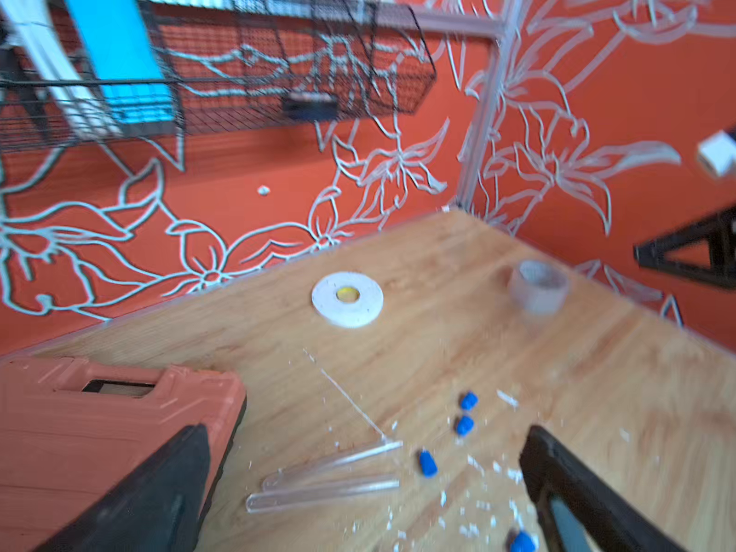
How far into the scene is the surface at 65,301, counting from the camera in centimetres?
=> 45.1 centimeters.
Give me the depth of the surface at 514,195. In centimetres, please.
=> 81.5 centimeters.
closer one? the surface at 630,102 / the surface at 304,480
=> The surface at 304,480.
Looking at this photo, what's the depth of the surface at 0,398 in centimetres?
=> 31.6 centimeters.
